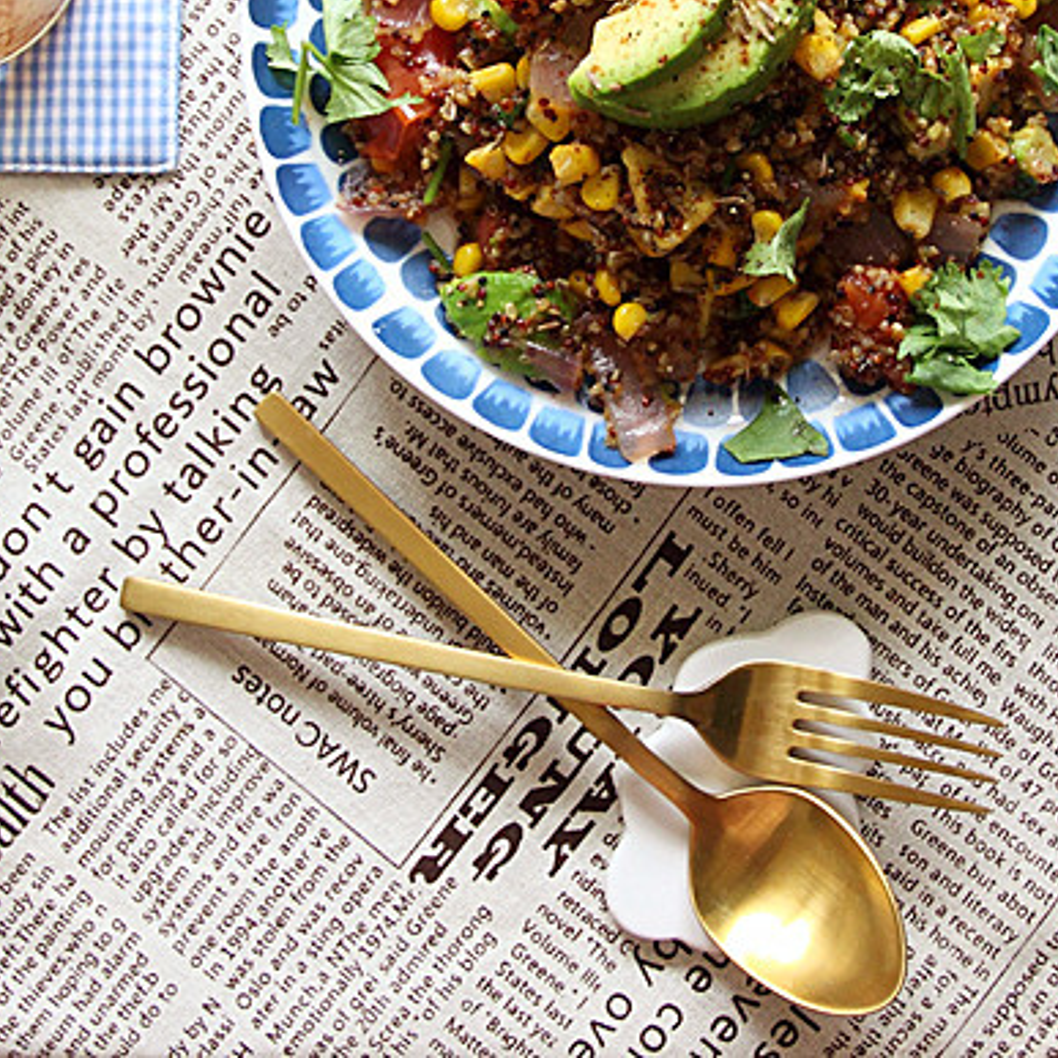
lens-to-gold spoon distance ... 58.7 centimeters
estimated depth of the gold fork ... 57.7 centimeters
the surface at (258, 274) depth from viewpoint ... 60.2 centimeters
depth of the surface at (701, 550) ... 59.7 centimeters
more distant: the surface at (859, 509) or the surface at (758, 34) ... The surface at (859, 509)
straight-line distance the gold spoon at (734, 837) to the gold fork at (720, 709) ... 3.4 centimeters
